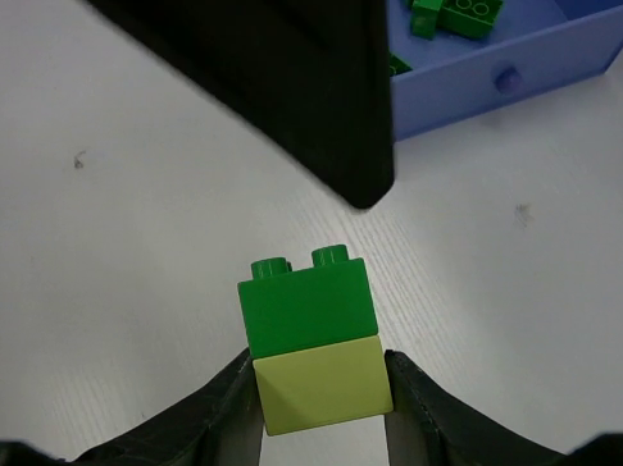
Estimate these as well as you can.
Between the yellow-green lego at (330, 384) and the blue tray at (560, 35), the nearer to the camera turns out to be the yellow-green lego.
